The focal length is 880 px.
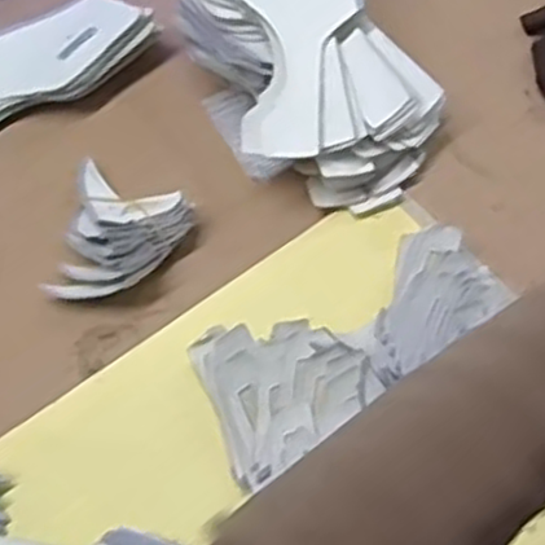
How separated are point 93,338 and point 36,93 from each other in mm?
188

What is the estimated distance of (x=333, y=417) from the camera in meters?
0.477

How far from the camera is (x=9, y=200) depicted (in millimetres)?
625

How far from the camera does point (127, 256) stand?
1.832 ft

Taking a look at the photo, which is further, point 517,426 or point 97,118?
point 97,118

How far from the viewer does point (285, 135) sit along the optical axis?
21.39 inches

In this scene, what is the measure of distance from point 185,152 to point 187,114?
3.2cm

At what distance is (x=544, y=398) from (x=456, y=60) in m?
0.434

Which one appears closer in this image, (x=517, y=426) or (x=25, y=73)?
(x=517, y=426)

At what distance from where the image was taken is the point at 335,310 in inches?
21.43

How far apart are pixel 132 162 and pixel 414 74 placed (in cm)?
20.1

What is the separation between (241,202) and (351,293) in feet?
0.334

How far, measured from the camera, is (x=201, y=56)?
1.982ft

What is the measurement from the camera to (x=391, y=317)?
504 millimetres

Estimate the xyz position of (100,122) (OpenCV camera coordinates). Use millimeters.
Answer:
(-117, -104, 643)

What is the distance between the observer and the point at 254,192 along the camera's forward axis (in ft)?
1.960

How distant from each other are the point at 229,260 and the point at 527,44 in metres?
0.264

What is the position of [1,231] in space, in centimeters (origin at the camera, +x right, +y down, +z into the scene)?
(-17.5, -2.6, 61.5)

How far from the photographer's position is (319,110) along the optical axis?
1.791 feet

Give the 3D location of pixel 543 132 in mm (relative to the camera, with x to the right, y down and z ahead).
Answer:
(184, -95, 582)
